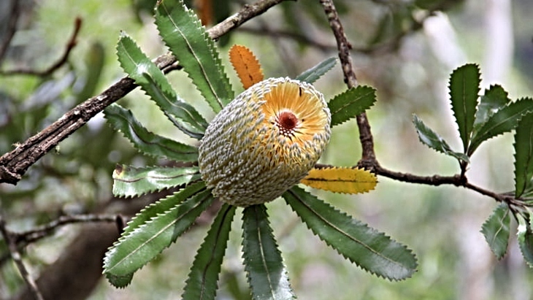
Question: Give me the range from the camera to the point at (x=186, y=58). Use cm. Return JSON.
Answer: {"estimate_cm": 59.0}

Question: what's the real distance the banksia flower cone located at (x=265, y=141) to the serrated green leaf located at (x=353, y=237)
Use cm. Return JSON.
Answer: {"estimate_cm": 9.2}

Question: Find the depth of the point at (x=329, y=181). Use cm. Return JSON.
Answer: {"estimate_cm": 59.6}

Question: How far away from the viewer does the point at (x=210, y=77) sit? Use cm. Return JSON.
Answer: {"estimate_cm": 60.3}

